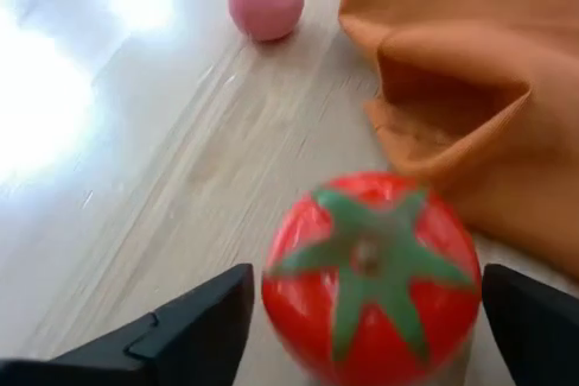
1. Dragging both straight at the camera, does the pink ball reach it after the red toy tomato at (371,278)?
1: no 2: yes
2
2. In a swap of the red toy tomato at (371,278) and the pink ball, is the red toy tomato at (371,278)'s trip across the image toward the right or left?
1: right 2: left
2
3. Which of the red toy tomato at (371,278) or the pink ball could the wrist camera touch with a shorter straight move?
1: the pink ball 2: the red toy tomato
2
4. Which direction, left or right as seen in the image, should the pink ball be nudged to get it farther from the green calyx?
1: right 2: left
2
